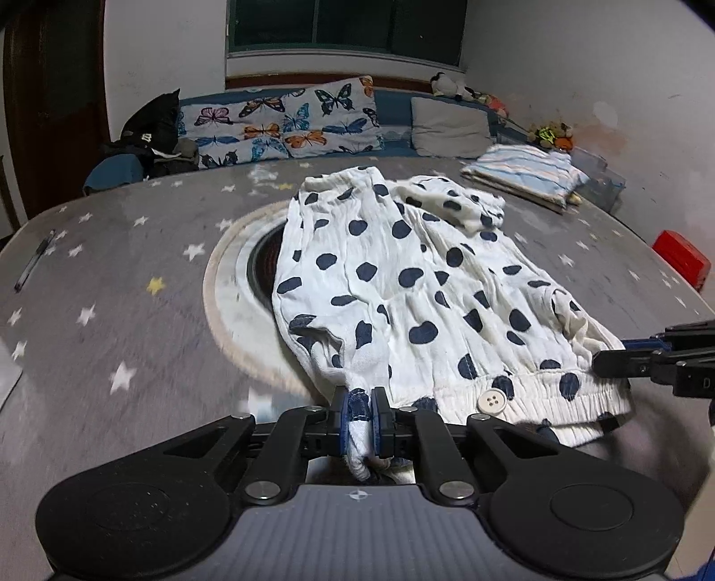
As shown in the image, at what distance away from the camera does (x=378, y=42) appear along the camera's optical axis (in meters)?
2.062

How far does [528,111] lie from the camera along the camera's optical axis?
186.3 centimetres

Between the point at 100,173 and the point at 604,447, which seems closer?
the point at 604,447

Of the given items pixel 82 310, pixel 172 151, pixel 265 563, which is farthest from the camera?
pixel 172 151

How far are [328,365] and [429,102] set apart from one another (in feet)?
7.019

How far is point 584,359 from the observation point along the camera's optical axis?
19.7cm

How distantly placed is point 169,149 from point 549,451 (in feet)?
5.280

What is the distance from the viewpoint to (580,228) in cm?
45.4

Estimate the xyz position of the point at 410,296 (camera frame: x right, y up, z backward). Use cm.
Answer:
(3.6, 1.3, -24.0)

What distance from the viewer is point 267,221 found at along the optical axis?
0.358m

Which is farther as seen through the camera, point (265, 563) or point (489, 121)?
point (489, 121)

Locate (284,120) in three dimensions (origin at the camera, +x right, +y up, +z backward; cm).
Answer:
(-40.5, 103.7, -154.0)

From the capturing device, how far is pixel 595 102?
1326 millimetres

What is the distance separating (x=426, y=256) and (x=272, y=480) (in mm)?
245

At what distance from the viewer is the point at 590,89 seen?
1313 mm

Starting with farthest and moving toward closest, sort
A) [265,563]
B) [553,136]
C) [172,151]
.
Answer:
[553,136] → [172,151] → [265,563]

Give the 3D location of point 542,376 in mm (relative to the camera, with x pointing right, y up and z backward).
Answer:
(115, -39, -187)

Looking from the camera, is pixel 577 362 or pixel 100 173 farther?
pixel 100 173

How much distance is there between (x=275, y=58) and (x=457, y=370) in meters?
2.541

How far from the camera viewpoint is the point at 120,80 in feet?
3.833

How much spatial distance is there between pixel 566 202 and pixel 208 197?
0.632 metres

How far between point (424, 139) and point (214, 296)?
6.455 feet

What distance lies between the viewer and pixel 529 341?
216 mm
